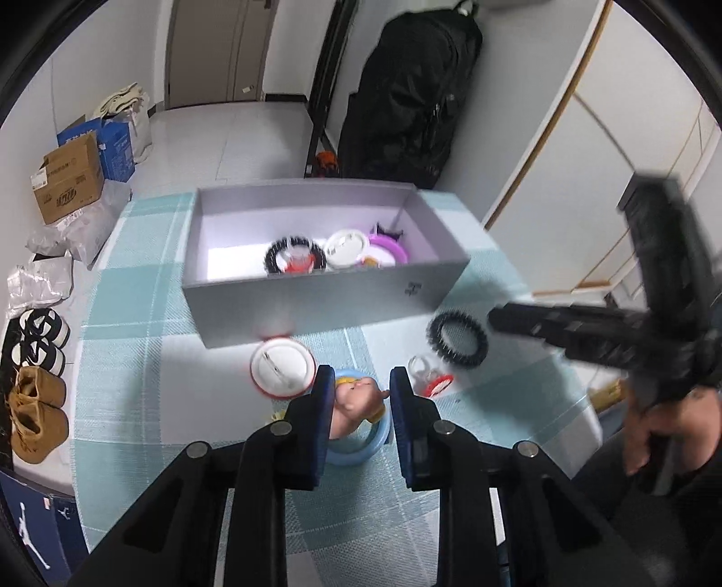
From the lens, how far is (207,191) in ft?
0.547

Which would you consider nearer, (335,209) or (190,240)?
(190,240)

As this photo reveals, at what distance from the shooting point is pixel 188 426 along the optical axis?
130mm

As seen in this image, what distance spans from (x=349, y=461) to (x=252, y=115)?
6.862 feet

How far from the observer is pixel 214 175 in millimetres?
971

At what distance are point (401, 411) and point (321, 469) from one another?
0.106ft

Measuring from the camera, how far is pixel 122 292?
0.532ft

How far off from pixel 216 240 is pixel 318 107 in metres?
0.902

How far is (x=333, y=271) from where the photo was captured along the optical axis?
145mm

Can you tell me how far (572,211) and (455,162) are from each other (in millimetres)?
310

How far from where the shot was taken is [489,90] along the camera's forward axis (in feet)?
1.110

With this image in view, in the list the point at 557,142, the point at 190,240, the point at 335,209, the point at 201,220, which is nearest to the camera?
the point at 190,240

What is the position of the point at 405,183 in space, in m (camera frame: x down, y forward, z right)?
(-0.234, 0.481, 0.085)

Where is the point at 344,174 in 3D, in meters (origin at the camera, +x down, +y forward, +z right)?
(-0.296, 0.571, -0.034)

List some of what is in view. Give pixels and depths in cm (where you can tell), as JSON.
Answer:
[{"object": "grey box", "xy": [316, 302], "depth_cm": 16.2}, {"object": "blue bangle", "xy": [358, 445]}, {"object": "red-rimmed badge", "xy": [282, 368], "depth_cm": 16.8}]

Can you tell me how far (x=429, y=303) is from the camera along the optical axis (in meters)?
0.211

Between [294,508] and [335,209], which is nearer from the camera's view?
[294,508]

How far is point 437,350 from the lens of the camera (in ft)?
0.679
